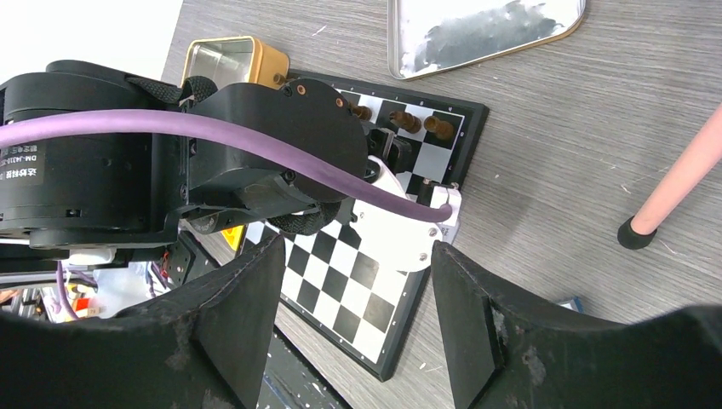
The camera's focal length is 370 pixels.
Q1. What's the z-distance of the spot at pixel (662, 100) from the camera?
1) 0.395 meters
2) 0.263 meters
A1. 2

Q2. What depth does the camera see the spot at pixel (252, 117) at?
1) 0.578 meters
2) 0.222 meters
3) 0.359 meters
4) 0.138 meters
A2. 4

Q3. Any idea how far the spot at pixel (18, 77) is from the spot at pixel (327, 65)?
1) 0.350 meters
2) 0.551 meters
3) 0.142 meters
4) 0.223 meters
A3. 1

